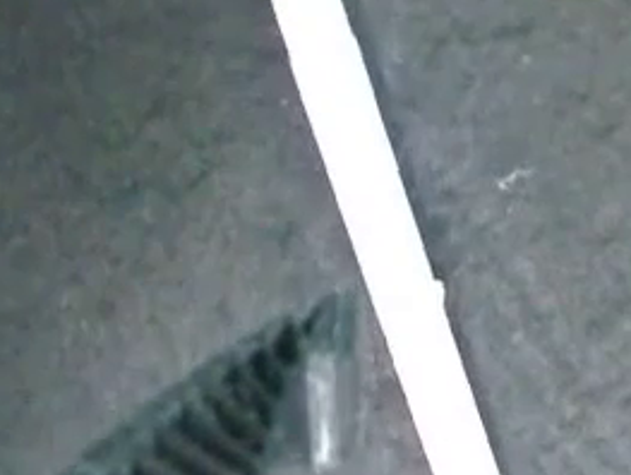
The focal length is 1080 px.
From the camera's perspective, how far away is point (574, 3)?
195 mm

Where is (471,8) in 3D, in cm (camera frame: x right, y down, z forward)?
(2.9, -4.3, 19.8)

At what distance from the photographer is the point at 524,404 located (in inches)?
9.20

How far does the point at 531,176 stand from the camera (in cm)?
21.1

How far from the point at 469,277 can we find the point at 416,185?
0.075 feet

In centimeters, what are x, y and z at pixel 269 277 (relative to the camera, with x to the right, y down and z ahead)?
(-0.9, 0.8, 22.3)

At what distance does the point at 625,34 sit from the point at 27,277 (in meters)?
0.126

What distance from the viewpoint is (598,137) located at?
0.675 ft

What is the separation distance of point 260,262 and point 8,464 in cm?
7.0

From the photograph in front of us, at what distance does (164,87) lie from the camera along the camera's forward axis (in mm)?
208

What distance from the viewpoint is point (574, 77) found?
0.201 m

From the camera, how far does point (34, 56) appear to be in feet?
0.676

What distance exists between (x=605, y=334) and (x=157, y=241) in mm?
94

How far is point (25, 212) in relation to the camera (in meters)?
0.219

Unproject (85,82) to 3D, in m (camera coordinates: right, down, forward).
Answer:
(-0.043, -0.029, 0.208)

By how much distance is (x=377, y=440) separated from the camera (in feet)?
0.784
